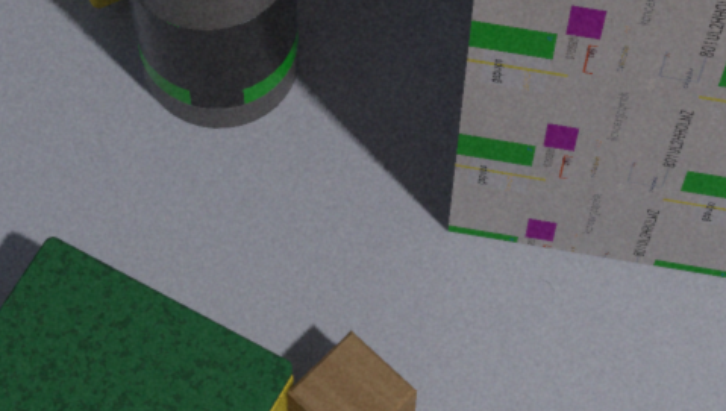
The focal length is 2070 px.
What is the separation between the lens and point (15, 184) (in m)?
0.672

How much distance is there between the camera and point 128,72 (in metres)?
0.689

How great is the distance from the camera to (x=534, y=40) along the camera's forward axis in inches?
21.24

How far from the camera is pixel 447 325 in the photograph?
2.144 feet

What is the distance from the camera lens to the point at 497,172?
618mm

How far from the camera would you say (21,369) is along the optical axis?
0.609m

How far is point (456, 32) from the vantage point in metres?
0.695

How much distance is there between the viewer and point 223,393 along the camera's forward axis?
60.6 centimetres

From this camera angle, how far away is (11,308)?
2.022 ft

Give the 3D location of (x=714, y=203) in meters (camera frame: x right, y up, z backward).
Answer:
(0.104, 0.000, -0.611)
